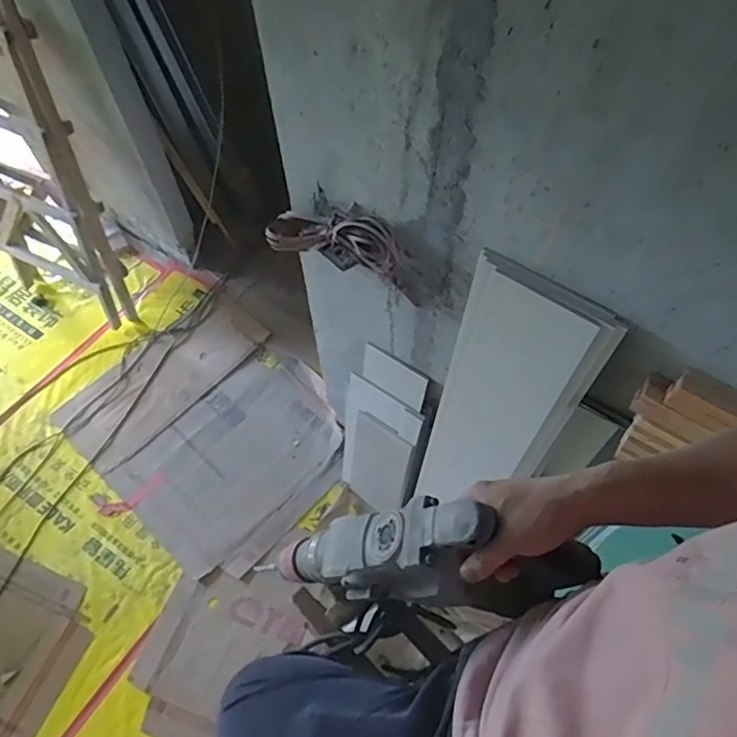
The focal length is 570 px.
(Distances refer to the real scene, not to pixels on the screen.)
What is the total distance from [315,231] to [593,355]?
658mm

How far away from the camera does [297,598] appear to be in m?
0.73

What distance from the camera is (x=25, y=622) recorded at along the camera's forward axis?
2.05 m

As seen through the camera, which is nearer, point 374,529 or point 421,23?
point 374,529

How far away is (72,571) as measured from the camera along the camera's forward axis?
83.59 inches

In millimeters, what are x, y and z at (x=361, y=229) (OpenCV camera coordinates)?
(-15, -298, 1231)

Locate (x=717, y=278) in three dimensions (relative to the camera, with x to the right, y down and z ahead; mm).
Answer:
(533, -137, 845)

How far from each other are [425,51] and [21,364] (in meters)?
2.33

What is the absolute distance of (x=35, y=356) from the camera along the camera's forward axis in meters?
2.51

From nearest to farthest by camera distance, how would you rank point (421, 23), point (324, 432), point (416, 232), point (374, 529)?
1. point (374, 529)
2. point (421, 23)
3. point (416, 232)
4. point (324, 432)

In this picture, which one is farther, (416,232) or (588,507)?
(416,232)

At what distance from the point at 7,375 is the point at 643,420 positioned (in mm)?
2497

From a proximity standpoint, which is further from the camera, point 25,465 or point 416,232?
point 25,465

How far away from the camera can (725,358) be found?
0.93 m

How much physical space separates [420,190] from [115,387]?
189.3cm

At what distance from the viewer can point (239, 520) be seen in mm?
2231

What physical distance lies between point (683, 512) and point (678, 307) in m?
0.57

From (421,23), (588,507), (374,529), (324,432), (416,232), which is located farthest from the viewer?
(324,432)

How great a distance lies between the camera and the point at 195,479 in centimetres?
229.6

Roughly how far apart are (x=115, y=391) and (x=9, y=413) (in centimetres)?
41.6

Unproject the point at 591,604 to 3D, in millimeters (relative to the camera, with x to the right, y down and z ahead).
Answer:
(150, 159, 374)

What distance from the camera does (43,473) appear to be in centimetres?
231.4

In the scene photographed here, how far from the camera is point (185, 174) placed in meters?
2.41
